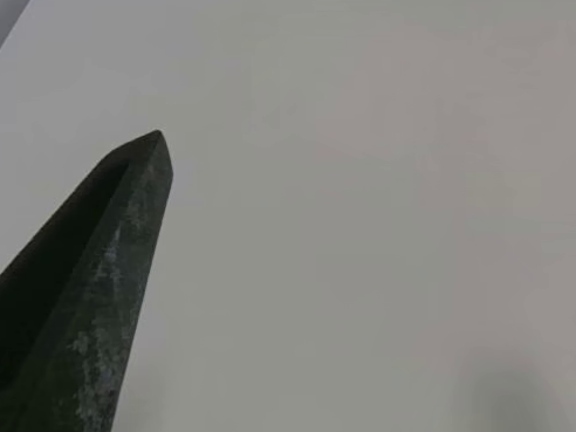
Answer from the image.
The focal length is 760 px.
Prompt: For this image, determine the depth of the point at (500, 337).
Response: 20.8 centimeters.

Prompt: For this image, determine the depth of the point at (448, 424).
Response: 19.6 centimeters.

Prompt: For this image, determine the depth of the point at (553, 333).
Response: 20.3 centimeters.

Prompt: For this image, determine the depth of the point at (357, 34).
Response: 33.7 centimeters.

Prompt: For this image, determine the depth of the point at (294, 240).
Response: 25.9 centimeters.

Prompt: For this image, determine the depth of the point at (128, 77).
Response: 36.7 centimeters.

